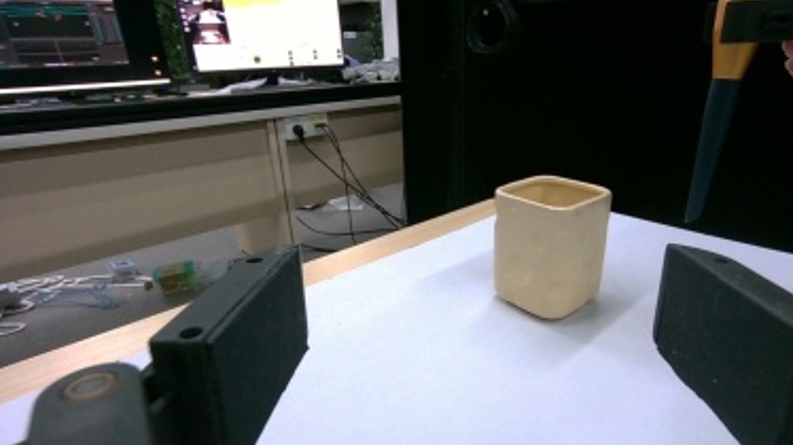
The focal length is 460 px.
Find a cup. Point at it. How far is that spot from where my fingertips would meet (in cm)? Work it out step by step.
Where the fingertips would meet: at (484, 267), depth ≈ 11.4 cm
Cup: at (552, 210), depth ≈ 37.0 cm
Forward = object depth - fingertip depth = 37.0 - 11.4 = 25.6 cm
Right of the fingertips ≈ 7.6 cm
Down from the fingertips ≈ -2.9 cm
Total distance = √(forward² + right² + down²) = √(25.6² + 7.6² + (-2.9)²) = 26.9 cm
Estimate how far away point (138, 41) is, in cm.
156.4
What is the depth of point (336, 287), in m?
0.483
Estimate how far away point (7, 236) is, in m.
1.196
